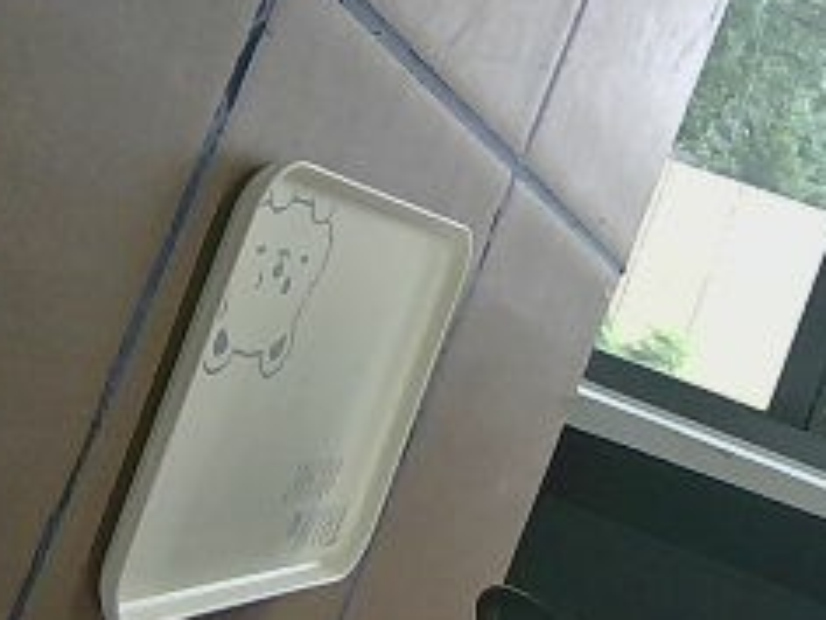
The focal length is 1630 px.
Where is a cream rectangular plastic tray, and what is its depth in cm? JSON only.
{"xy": [337, 278], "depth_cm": 83.1}
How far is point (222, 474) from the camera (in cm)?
77.8
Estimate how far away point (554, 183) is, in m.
1.14
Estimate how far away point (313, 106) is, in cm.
74.0
